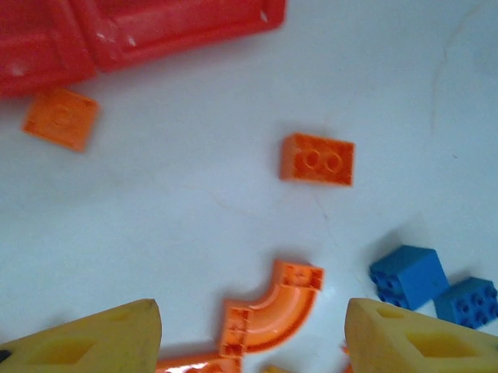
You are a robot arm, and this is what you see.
When swapping the small orange brick at x=62, y=114 and the blue brick at x=409, y=277, which object travels toward the left of the frame: the small orange brick at x=62, y=114 or the blue brick at x=409, y=277?
Answer:
the blue brick
Suppose the blue brick at x=409, y=277 moved straight down the image without any sideways drift. Would it end up in the left half of the frame?
Answer:
no
If the camera pans left, will the red tray at x=35, y=45 drift toward the middle of the frame?
Answer:
yes
